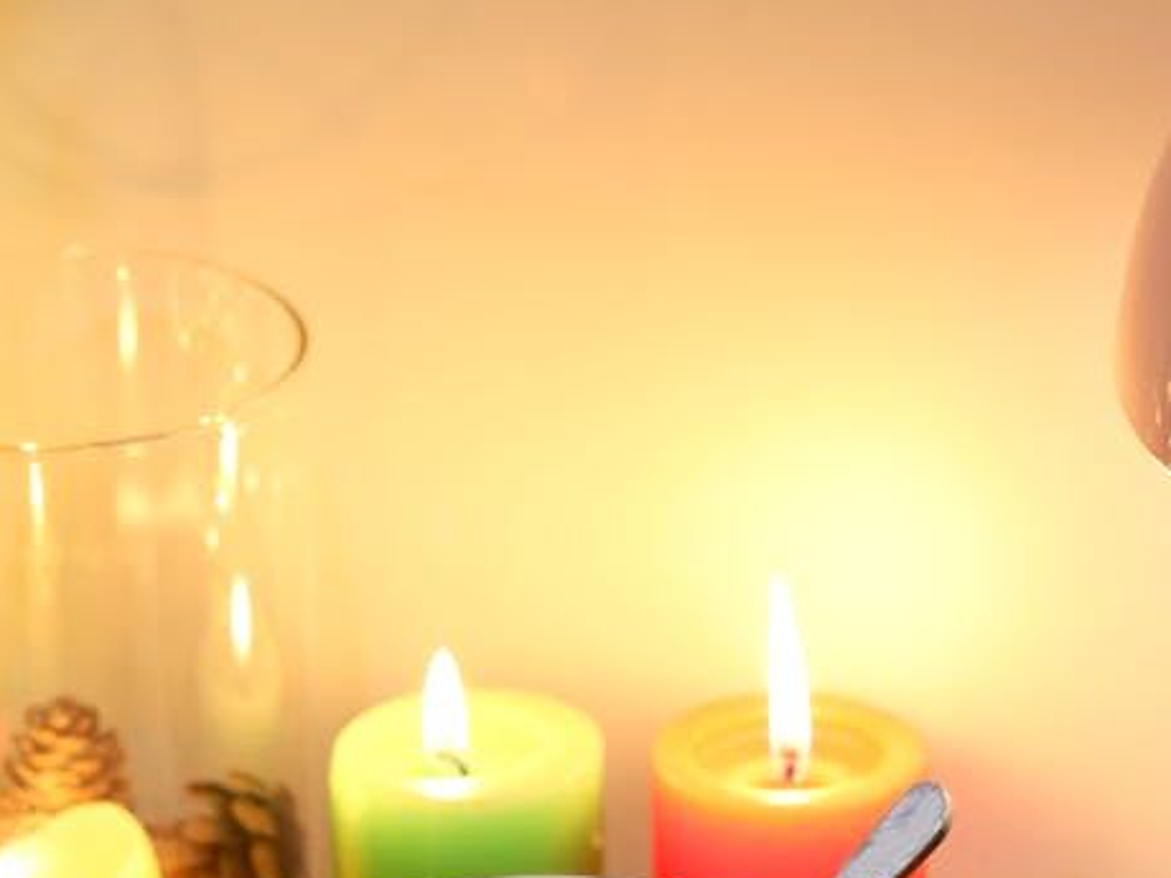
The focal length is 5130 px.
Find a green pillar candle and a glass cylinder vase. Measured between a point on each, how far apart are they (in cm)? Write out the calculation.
Green pillar candle: at (462, 790), depth ≈ 108.1 cm
Glass cylinder vase: at (59, 703), depth ≈ 109.9 cm
Offset across the image ≈ 8.7 cm
Depth offset = 109.9 - 108.1 = 1.8 cm
Total distance = √(offset across the image² + depth offset²) = √(8.7² + 1.8²) = 8.9 cm
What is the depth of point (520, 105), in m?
1.10
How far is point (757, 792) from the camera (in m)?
1.07
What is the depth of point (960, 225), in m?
1.08
